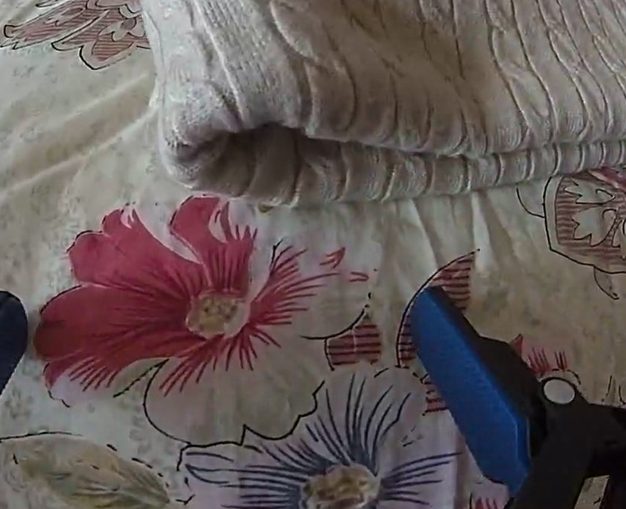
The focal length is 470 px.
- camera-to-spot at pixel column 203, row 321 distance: 110 mm.
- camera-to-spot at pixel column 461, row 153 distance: 127 mm.
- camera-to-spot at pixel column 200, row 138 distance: 90 mm.
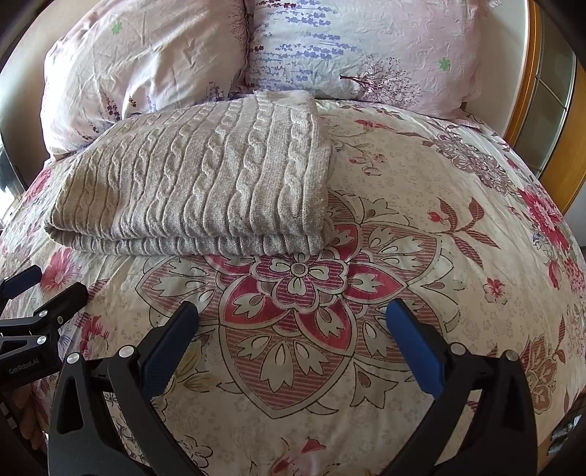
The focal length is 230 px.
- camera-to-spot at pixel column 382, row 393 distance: 83 mm.
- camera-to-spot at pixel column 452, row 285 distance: 115 mm.
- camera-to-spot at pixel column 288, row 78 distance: 278 mm.
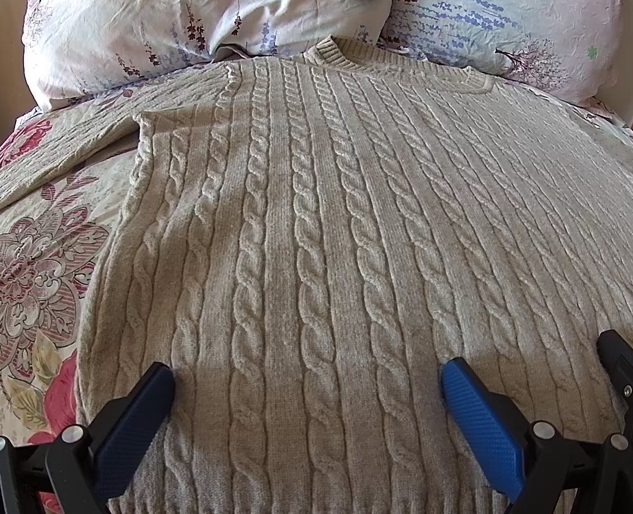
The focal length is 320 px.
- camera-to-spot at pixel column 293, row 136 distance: 200 mm.
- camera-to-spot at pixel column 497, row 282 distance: 129 mm.
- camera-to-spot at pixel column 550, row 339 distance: 111 mm.
